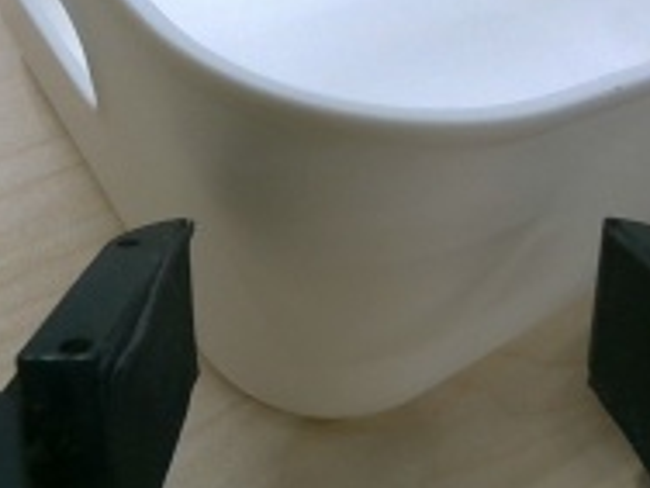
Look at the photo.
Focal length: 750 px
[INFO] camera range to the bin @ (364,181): 7.1 cm.
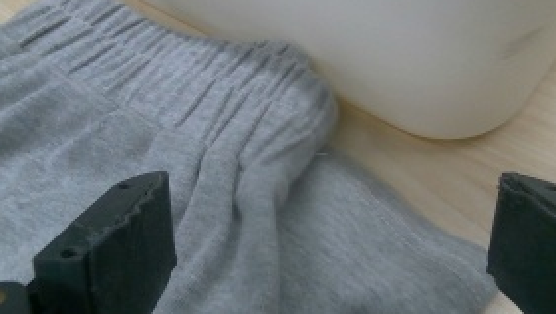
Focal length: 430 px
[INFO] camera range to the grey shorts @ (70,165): 15.2 cm.
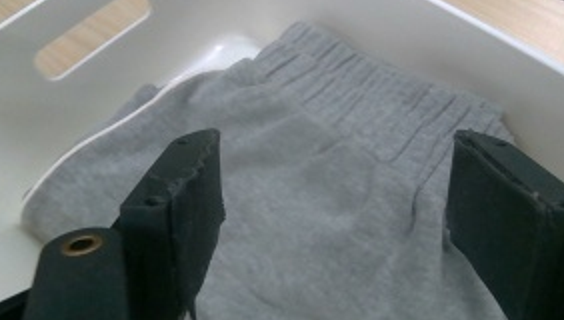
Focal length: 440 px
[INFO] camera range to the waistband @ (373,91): 20.4 cm.
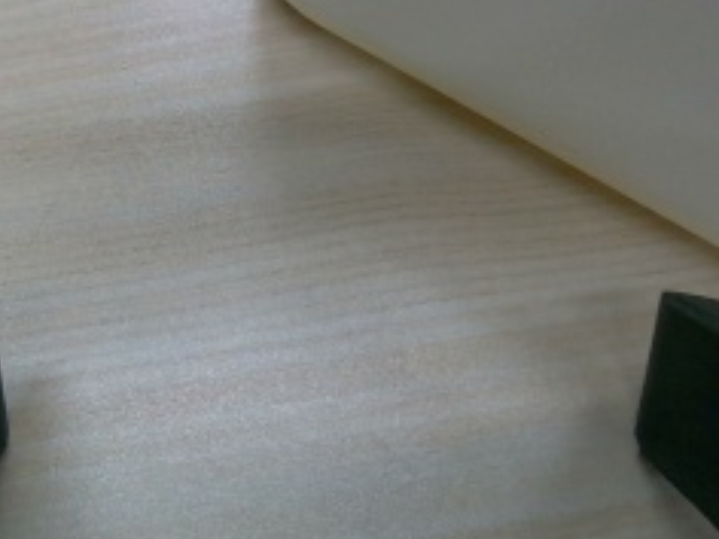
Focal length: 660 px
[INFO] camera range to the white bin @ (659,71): 10.1 cm.
